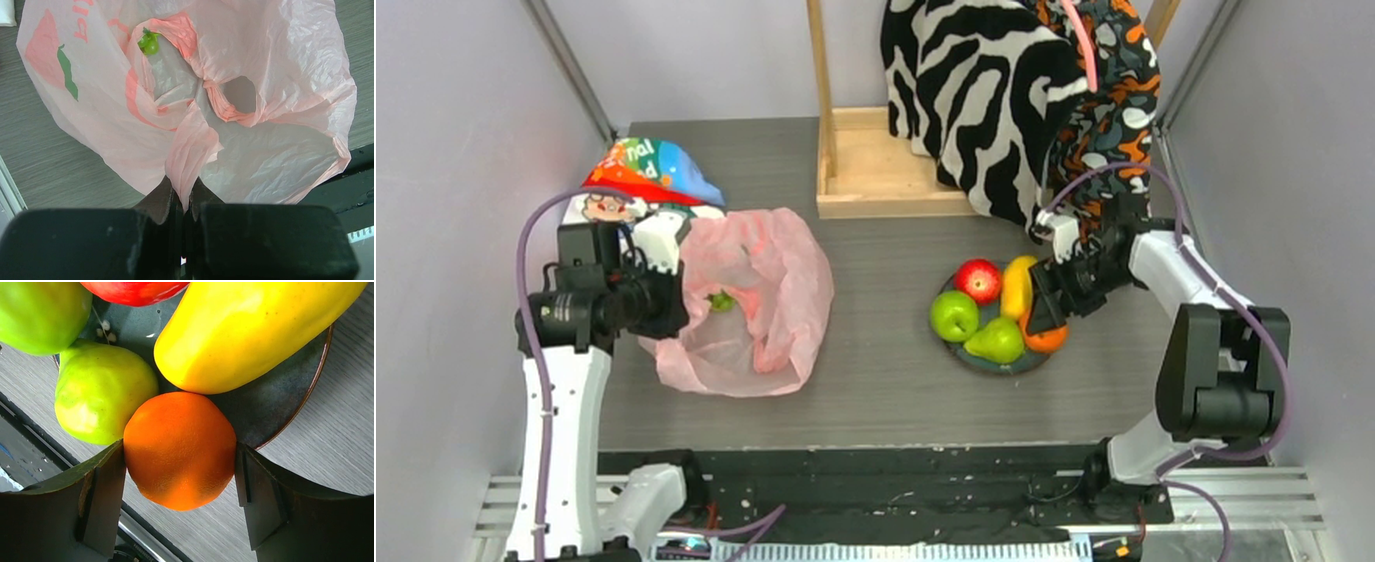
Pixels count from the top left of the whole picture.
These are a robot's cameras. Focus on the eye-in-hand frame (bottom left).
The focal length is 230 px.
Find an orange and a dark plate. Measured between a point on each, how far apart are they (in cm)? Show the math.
Orange: pixel (180, 450), depth ≈ 11.8 cm
Dark plate: pixel (286, 393), depth ≈ 14.5 cm
Difference across the image ≈ 7.4 cm
Depth difference = 14.5 - 11.8 = 2.7 cm
Distance = √(difference across the image² + depth difference²) = √(7.4² + 2.7²) = 7.9 cm
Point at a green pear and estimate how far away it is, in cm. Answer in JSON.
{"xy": [102, 402], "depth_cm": 14.2}
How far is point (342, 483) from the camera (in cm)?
17.8
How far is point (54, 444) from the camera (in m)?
0.324
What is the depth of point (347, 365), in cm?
14.6
